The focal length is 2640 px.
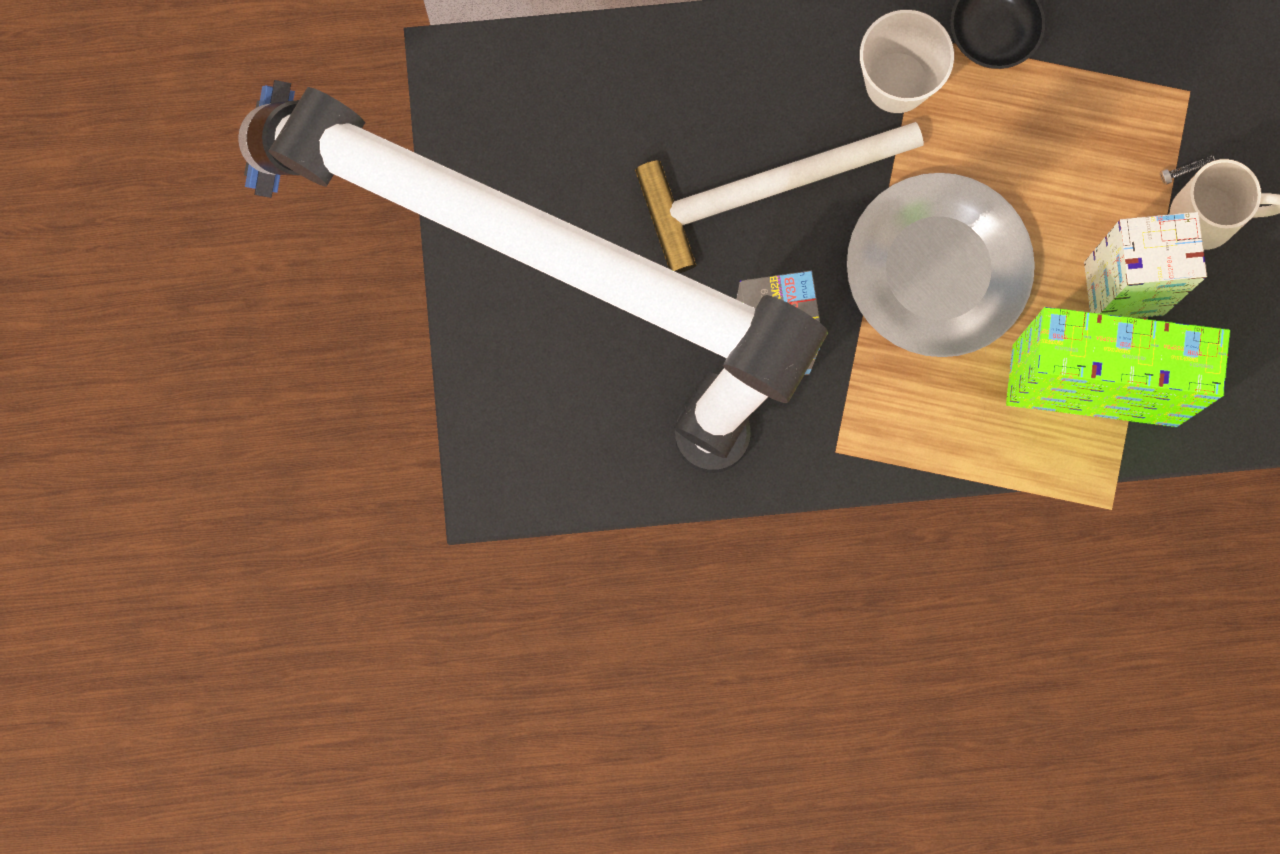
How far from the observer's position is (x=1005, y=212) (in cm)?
259.6

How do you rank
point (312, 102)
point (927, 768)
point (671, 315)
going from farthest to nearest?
point (927, 768) > point (312, 102) > point (671, 315)

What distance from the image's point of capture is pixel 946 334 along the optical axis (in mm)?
2587

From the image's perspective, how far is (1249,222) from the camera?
2615 mm

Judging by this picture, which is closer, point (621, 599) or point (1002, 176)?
point (1002, 176)

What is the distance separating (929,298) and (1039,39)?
0.917ft

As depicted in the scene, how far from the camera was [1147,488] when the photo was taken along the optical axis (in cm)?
350.1

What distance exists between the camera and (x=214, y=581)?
348.7 cm

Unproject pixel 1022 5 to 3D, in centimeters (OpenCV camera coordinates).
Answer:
(38.1, -42.0, 263.3)

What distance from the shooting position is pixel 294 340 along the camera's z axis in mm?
3530

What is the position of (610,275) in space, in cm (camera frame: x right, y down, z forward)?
(-2.2, -11.4, 199.7)

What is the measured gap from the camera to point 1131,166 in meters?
2.621

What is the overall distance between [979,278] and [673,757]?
1.070 meters

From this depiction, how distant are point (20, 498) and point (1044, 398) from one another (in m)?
1.562

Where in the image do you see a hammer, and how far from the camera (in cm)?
(755, 187), 259.3 cm

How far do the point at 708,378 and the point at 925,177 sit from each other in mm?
343

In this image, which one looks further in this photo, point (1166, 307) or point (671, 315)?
point (1166, 307)

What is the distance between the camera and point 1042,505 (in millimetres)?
3498
